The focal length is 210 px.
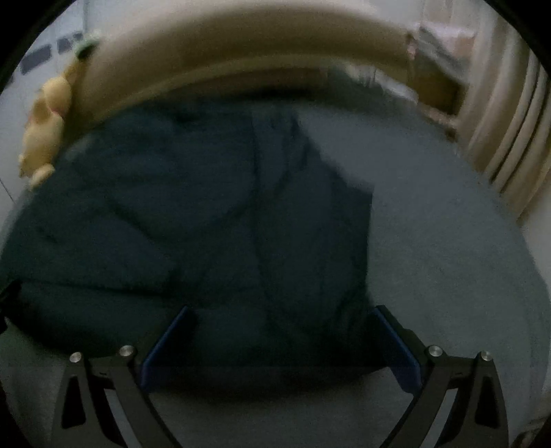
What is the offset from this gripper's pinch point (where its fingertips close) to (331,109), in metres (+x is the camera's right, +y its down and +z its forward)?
(0.149, -0.413, 0.369)

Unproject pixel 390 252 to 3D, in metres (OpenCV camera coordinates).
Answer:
(0.139, 0.012, 0.234)

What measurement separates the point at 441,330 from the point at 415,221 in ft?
0.54

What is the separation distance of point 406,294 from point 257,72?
1.552ft

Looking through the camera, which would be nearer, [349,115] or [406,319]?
[406,319]

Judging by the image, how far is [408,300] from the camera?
0.648 ft

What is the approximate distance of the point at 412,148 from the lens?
427 millimetres

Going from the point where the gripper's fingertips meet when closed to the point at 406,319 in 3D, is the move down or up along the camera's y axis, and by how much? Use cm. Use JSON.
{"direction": "down", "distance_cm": 4.5}

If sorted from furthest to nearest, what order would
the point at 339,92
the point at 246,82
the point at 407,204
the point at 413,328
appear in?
1. the point at 339,92
2. the point at 246,82
3. the point at 407,204
4. the point at 413,328

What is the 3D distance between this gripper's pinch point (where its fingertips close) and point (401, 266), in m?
0.17

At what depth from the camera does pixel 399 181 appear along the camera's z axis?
326 mm

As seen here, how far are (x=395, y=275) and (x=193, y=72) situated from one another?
1.718ft

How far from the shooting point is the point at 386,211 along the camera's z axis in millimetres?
275

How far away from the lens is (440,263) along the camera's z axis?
22.7 centimetres

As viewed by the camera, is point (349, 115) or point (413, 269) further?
point (349, 115)

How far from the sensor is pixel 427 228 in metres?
0.26

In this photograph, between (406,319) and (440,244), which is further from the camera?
(440,244)

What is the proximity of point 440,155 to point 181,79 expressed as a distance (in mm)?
716

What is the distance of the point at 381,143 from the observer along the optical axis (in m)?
0.41

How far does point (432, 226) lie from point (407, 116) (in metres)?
0.66

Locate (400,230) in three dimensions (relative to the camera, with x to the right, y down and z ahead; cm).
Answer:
(16.9, -1.7, 25.6)

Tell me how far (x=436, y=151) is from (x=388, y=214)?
1.430 ft

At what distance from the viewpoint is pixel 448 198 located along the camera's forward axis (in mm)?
320

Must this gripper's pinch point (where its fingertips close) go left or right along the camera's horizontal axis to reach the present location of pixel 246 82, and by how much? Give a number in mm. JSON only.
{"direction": "left", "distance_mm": 69}

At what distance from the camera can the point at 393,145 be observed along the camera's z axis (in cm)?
41.4

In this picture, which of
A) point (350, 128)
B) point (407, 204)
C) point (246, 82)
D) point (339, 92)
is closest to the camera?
point (407, 204)

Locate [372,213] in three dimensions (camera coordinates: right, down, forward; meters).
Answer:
(0.131, -0.041, 0.269)
